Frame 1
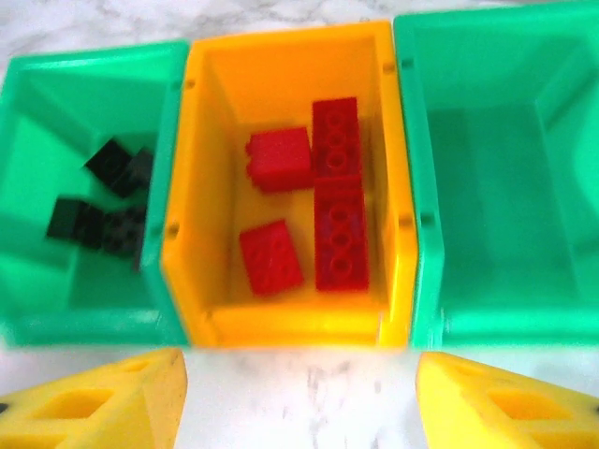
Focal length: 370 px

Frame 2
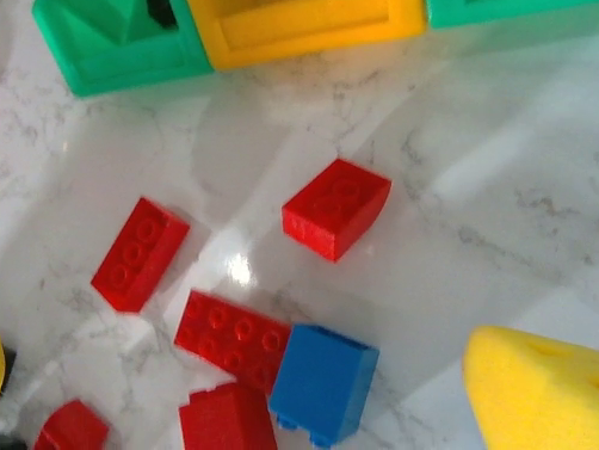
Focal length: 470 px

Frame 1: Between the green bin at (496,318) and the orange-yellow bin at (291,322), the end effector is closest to the orange-yellow bin.
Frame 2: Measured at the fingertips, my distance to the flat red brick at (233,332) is 0.146 metres.
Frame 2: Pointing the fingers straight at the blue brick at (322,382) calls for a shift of 0.037 metres right and 0.090 metres down.
